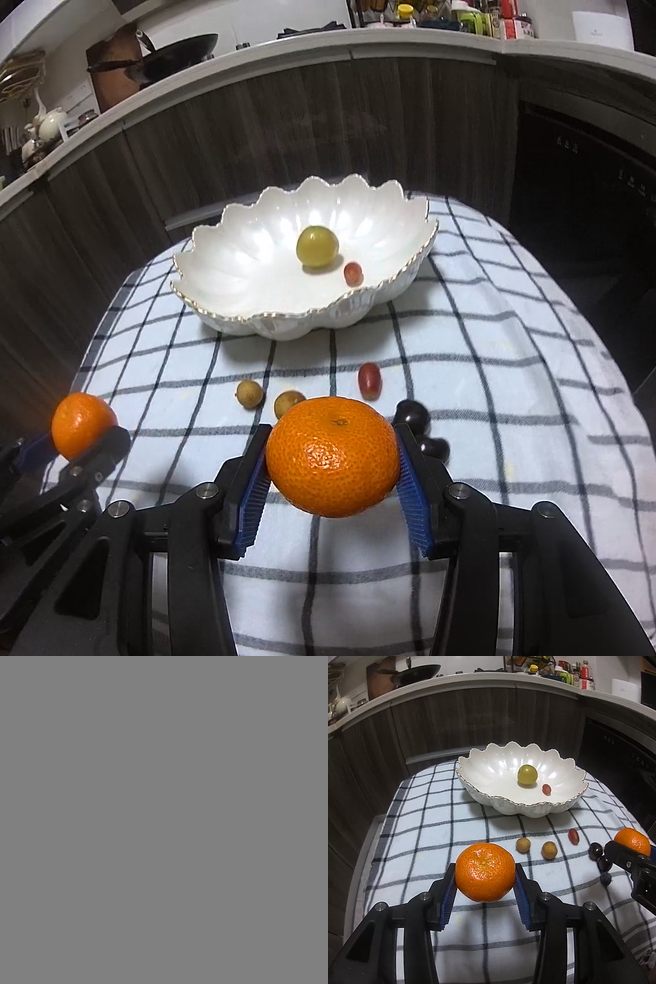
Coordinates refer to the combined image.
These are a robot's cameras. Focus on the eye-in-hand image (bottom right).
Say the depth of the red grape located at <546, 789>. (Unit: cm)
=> The depth is 31.9 centimeters.
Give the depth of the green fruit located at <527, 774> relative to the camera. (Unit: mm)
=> I'd estimate 322 millimeters.
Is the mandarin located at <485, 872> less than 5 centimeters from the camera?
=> No.
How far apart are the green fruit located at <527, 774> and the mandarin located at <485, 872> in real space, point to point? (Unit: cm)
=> Best guess: 27.8 centimeters.
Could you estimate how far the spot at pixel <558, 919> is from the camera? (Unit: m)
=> I'd estimate 0.054 meters.
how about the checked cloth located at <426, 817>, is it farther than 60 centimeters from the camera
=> No.
